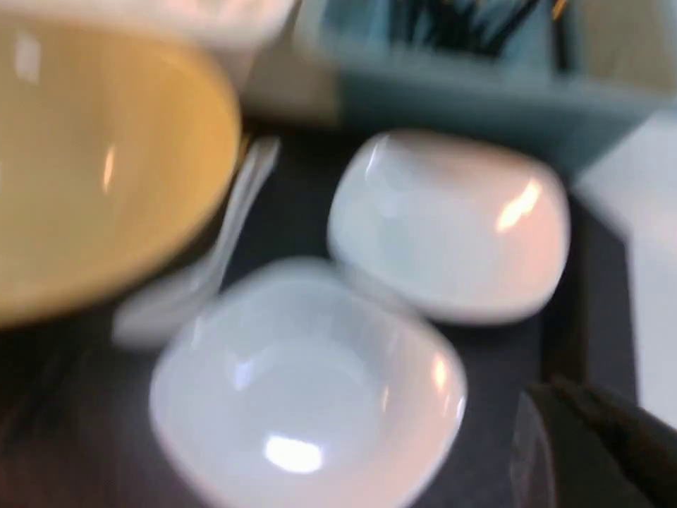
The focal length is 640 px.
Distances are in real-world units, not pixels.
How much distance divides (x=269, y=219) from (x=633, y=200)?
10.46 inches

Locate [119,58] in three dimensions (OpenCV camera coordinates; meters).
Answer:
(-0.130, -0.116, 0.381)

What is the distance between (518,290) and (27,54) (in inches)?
12.63

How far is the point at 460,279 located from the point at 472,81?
11.6 cm

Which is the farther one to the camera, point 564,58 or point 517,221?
point 564,58

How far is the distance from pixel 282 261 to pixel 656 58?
0.865ft

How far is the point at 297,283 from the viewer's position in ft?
1.177

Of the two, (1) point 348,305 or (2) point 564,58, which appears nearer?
(1) point 348,305

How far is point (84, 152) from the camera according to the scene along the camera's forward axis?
1.301 feet

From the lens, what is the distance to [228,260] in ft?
1.273

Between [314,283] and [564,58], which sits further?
[564,58]

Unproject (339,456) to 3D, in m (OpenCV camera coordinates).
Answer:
(0.000, 0.097, 0.306)

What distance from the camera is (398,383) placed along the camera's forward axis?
0.317 meters

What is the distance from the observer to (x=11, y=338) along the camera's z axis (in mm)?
343

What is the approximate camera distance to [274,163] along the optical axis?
0.443 meters

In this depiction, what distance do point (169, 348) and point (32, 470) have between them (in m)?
0.085

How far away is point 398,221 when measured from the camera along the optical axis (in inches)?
15.70

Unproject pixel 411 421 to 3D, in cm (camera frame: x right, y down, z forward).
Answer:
(3.5, 8.1, 30.7)

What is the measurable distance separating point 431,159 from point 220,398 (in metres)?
0.201

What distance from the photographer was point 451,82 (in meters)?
0.381

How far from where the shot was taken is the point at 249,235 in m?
0.407
